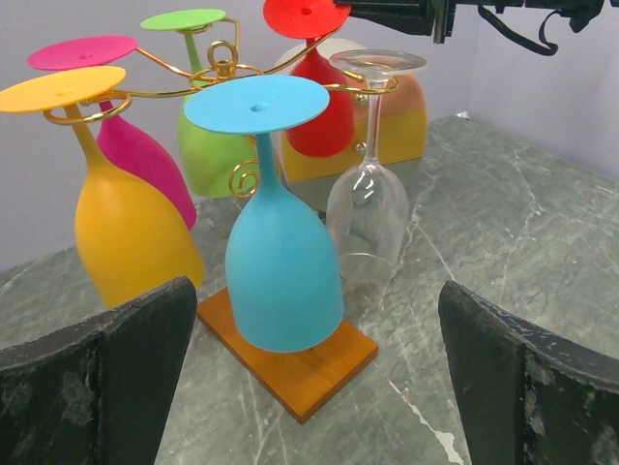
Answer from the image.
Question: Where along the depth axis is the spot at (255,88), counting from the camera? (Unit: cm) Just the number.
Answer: 24.0

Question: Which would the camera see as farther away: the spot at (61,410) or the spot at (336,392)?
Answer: spot at (336,392)

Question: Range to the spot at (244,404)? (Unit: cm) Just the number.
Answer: 45.3

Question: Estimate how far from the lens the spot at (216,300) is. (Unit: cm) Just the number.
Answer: 55.2

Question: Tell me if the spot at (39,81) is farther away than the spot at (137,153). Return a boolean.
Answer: False

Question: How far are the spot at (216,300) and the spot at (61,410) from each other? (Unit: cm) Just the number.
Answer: 48.4

